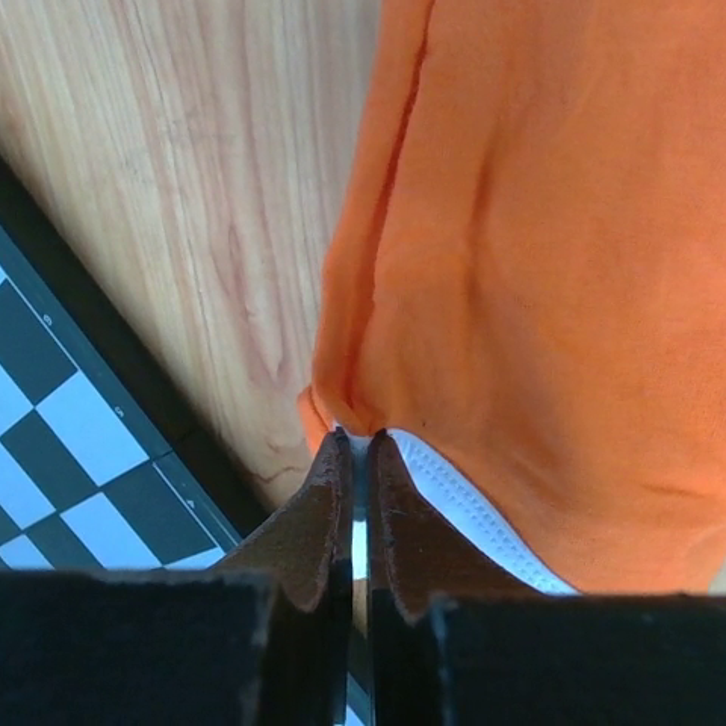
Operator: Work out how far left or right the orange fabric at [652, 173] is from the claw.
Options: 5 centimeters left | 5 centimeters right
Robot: 5 centimeters right
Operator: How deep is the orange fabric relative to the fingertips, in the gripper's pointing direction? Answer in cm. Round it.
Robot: 2 centimeters
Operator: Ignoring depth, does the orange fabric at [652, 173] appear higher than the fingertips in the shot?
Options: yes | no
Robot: yes
